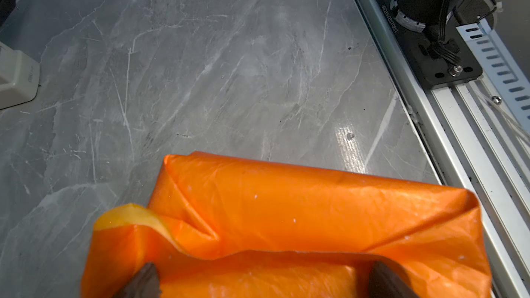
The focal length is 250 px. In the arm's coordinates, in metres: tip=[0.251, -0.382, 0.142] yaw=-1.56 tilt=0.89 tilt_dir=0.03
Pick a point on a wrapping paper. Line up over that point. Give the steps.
Wrapping paper: pixel (262, 239)
Going straight down, the gripper lands at: (266, 276)
Gap right in the picture ≈ -0.002 m
Gap up in the picture ≈ 0.012 m
Picture right, in the arm's axes = (cos(yaw), sin(yaw)) = (cos(-1.56), sin(-1.56)) = (0.011, -1.000)
Picture up, in the arm's axes = (-sin(yaw), cos(yaw)) = (1.000, 0.011)
Move = gap right × picture right + gap up × picture up = -0.002 × (0.011, -1.000) + 0.012 × (1.000, 0.011) = (0.012, 0.002) m
Goal = tip + move = (0.251, -0.382) + (0.012, 0.002) = (0.263, -0.380) m
Distance to move = √(0.012² + 0.002²) = 0.012 m
Lined up before moving (within 0.02 m)? 0.012 < 0.02, so yes
